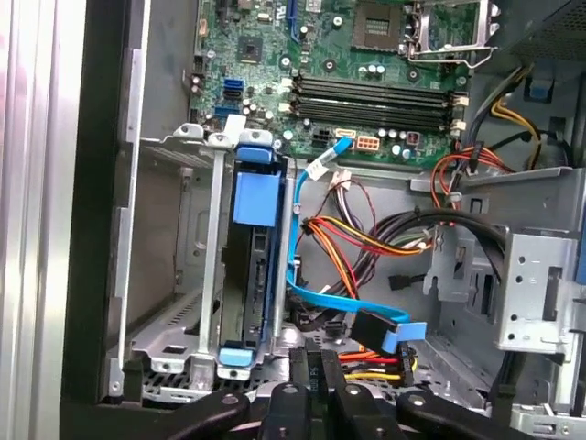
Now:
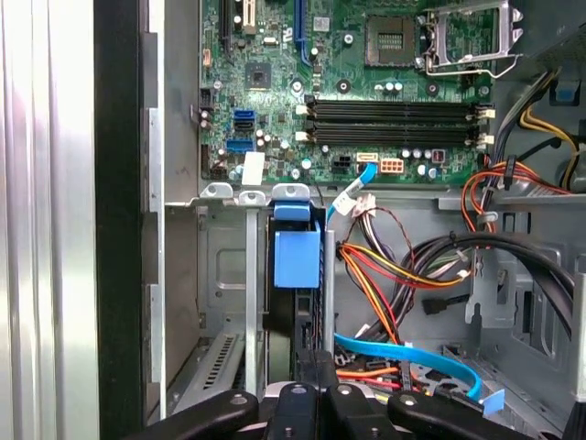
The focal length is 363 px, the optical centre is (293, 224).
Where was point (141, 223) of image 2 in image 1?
[116, 150]
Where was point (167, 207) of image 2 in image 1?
[142, 141]
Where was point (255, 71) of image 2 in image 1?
[247, 44]
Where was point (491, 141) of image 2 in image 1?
[463, 127]
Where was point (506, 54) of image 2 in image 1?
[483, 46]
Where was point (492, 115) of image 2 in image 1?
[465, 102]
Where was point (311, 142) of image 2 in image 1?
[294, 115]
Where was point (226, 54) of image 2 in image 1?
[221, 25]
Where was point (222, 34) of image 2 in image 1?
[218, 6]
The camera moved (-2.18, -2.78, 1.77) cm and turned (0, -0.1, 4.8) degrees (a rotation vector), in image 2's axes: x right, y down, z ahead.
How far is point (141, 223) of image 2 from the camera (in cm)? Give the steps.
In image 1: (116, 150)
Lens distortion: small
With the camera's turn undone = (116, 150) rotated by (0, 0.1, -4.8) degrees = (111, 165)
Disparity in y = 165 − 223 = -58 px
Pixels from centre = 165 − 224 = -59 px
Depth = (focal length × move down − pixels from centre × move ahead) ÷ disparity = (363 × (-2.78) − (-59) × 1.77) ÷ (-58) = (-1009.14 − (-104.43)) ÷ (-58) = -904.71 ÷ (-58) = 15.6 cm
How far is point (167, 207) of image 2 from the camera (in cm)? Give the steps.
In image 1: (142, 141)
Lens distortion: small
With the camera's turn undone = (142, 141) rotated by (0, 0.1, -4.8) degrees = (136, 154)
Disparity in y = 154 − 207 = -53 px
Pixels from centre = 154 − 224 = -70 px
Depth = (focal length × move down − pixels from centre × move ahead) ÷ disparity = (363 × (-2.78) − (-70) × 1.77) ÷ (-53) = (-1009.14 − (-123.9)) ÷ (-53) = -885.24 ÷ (-53) = 16.7 cm
